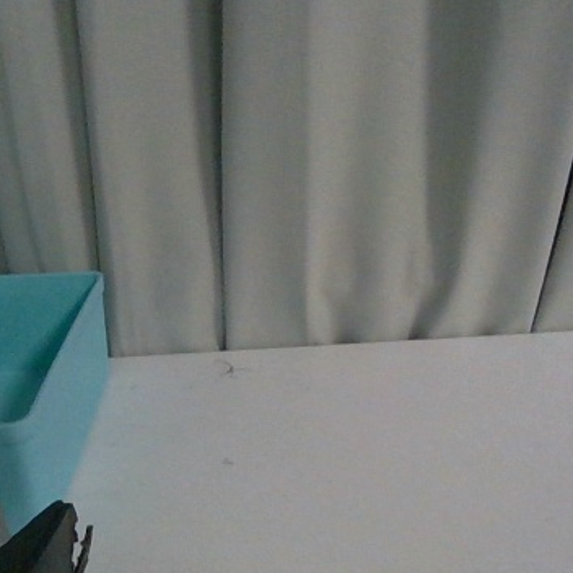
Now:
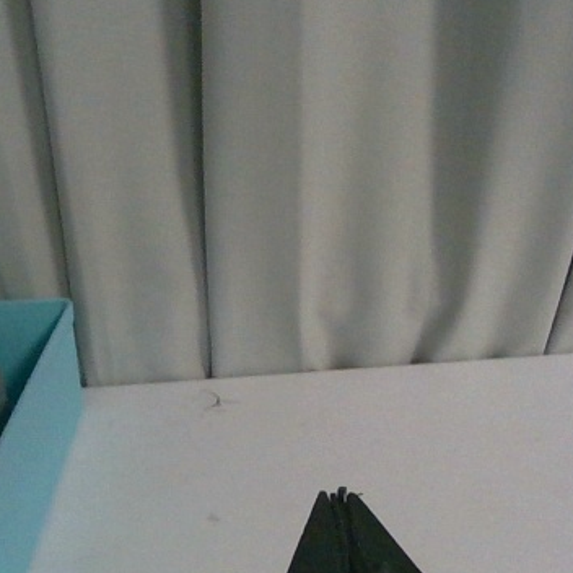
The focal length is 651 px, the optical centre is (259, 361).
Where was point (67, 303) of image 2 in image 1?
[98, 276]
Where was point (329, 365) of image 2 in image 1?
[333, 340]
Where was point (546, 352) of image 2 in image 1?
[532, 330]
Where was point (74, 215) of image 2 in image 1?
[106, 197]
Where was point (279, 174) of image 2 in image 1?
[288, 161]
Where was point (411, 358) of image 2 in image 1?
[408, 335]
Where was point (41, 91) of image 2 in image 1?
[81, 87]
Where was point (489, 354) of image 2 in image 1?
[480, 331]
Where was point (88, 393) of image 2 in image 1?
[114, 362]
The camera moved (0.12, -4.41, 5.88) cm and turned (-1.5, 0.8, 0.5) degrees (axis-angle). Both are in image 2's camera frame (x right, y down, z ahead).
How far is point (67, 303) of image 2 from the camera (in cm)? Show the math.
Same point in image 1: (98, 276)
Lens distortion: small
Without the rotation = (98, 276) rotated by (1.5, -0.8, -0.5) degrees = (87, 260)
Disparity in y = 260 - 303 = -43 px
Pixels from centre = 260 - 361 = -101 px
Depth = (focal length * move down - pixels from centre * move ahead) / disparity = (651 * (-4.41) - (-101) * 5.88) / (-43) = (-2870.91 - (-593.88)) / (-43) = -2277.03 / (-43) = 53.0 cm
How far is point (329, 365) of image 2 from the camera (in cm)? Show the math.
Same point in image 1: (333, 340)
Lens distortion: small
Without the rotation = (333, 340) rotated by (1.5, -0.8, -0.5) degrees = (324, 322)
Disparity in y = 322 - 365 = -43 px
Pixels from centre = 322 - 361 = -39 px
Depth = (focal length * move down - pixels from centre * move ahead) / disparity = (651 * (-4.41) - (-39) * 5.88) / (-43) = (-2870.91 - (-229.32)) / (-43) = -2641.59 / (-43) = 61.4 cm
